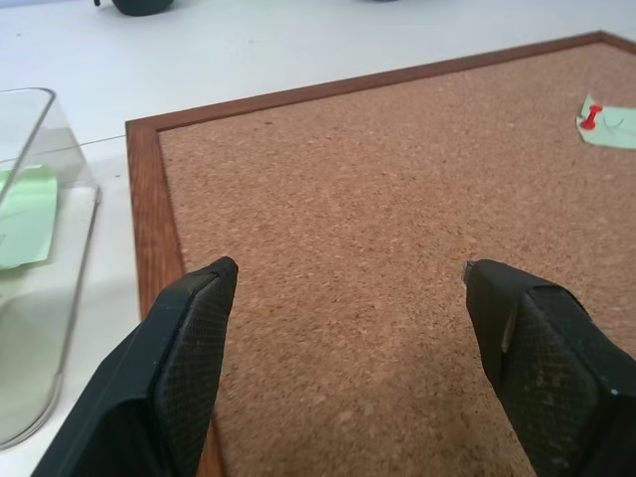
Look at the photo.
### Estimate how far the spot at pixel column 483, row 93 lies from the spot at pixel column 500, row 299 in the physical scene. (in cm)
24.8 cm.

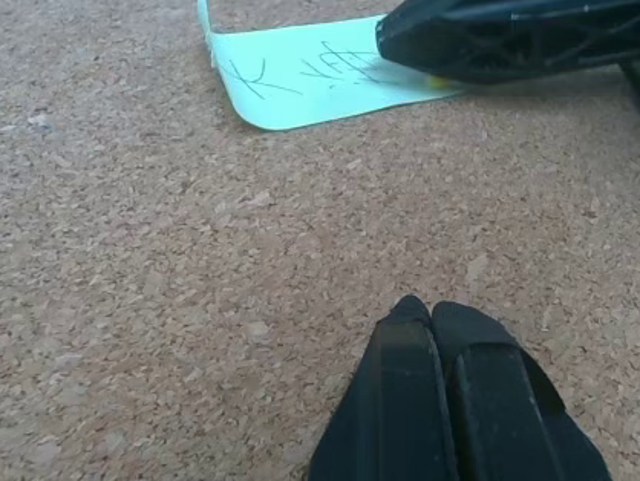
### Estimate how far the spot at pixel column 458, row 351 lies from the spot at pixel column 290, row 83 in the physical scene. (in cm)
10.7 cm.

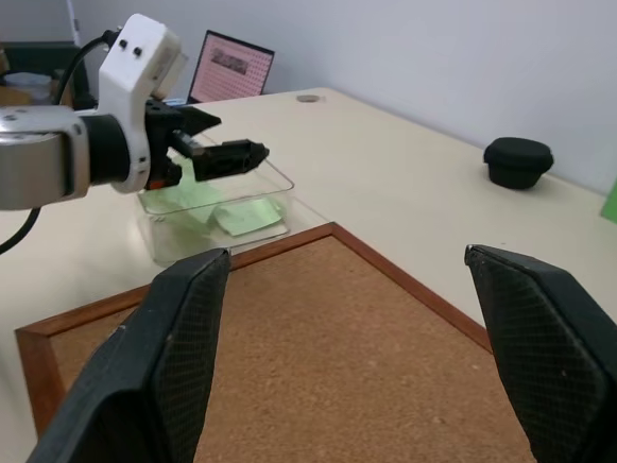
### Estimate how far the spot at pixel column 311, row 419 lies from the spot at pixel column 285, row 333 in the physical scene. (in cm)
7.0 cm.

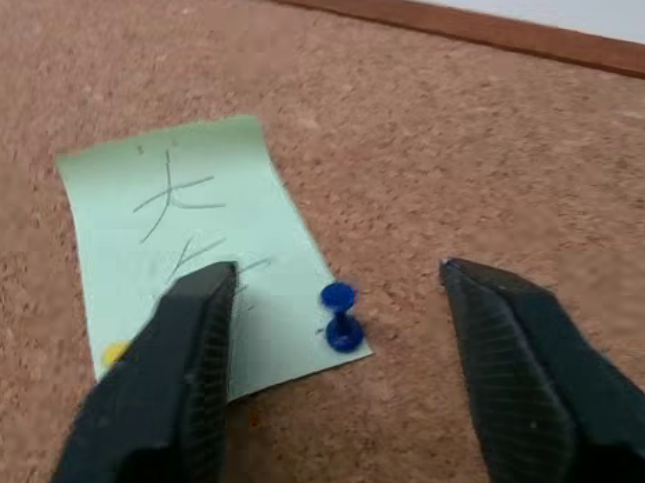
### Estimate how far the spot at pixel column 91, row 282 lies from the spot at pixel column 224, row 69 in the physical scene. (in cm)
8.6 cm.

